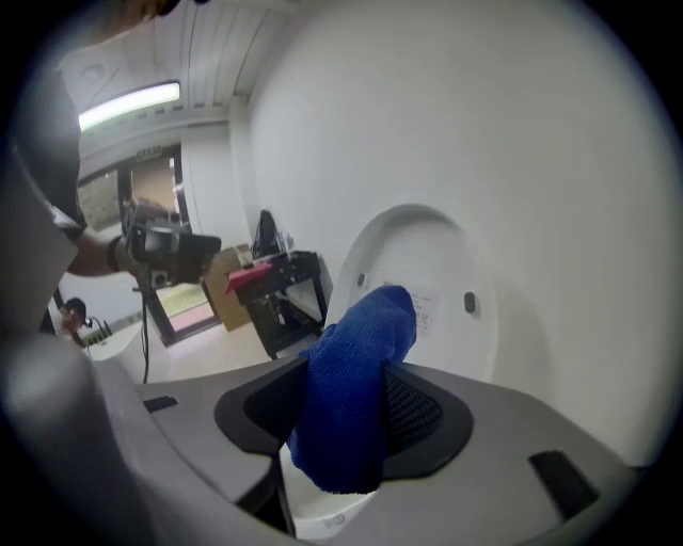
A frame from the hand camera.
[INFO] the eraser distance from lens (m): no eraser visible
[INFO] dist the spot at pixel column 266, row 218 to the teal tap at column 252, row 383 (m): not visible
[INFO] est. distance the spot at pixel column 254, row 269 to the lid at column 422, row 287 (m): 0.768
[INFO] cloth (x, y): column 355, row 389
